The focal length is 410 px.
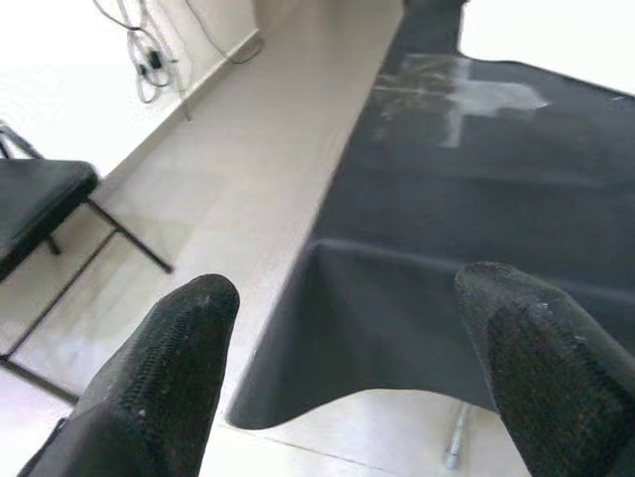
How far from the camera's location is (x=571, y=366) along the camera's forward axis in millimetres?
62

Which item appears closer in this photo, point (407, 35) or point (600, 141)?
point (600, 141)

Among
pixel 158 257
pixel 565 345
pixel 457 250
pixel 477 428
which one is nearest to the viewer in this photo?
pixel 565 345

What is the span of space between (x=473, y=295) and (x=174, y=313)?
0.064 metres

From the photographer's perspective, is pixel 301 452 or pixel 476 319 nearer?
pixel 476 319

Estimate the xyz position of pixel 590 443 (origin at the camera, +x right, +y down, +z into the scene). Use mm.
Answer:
(40, 30, 58)

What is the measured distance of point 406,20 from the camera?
40.6 cm

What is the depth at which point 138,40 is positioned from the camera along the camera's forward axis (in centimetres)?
143.0

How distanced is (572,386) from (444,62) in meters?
0.326

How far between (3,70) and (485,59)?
1188 mm

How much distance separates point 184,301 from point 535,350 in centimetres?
6.6

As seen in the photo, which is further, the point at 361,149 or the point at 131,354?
the point at 361,149

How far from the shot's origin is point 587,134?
0.253 meters

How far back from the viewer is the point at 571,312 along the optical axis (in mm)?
68

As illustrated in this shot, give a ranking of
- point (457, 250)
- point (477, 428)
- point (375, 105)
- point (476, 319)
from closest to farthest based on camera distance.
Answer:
point (476, 319)
point (457, 250)
point (375, 105)
point (477, 428)

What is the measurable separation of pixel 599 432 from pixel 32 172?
3.537ft

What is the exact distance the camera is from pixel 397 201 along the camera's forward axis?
8.61 inches

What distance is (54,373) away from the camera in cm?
96.0

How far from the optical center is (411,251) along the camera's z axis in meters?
0.194

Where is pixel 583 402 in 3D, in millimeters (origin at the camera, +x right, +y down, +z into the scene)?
(40, 25, 60)

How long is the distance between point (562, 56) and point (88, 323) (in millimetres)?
1165

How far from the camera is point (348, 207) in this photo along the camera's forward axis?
218 millimetres

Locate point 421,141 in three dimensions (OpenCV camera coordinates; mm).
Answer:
(65, -62, 256)
